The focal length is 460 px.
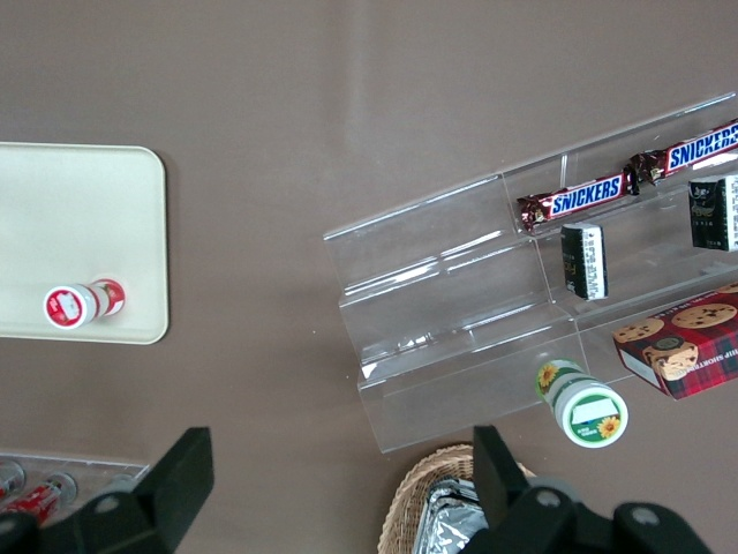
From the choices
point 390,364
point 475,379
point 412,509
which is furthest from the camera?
point 412,509

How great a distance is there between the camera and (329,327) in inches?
23.99

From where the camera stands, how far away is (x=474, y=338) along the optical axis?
573mm

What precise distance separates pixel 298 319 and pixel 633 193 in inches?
16.80

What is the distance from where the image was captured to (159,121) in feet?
1.907

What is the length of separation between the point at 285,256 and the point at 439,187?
0.712ft

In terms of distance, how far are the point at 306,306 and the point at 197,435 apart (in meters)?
0.474

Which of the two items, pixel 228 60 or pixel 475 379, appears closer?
pixel 475 379

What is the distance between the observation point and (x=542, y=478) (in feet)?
2.042

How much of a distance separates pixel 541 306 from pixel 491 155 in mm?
202

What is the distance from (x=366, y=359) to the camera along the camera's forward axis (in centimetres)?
59.1

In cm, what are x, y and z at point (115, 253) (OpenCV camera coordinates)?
(-34.4, -2.7, 60.8)

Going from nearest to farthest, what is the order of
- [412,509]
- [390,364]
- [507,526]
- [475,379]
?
[507,526]
[475,379]
[390,364]
[412,509]

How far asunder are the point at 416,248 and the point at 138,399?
17.13 inches

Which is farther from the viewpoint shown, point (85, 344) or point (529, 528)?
point (85, 344)

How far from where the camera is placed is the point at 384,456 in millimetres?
629

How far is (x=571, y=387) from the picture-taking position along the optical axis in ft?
1.151

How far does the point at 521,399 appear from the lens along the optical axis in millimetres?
494

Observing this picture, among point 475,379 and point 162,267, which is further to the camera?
point 162,267

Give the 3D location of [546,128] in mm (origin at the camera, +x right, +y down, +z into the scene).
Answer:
(208, -177, 562)

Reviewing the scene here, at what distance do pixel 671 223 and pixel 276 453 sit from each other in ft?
1.957

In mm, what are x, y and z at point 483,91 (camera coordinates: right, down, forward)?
(131, -221, 557)

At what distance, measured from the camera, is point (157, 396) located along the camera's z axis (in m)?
0.634
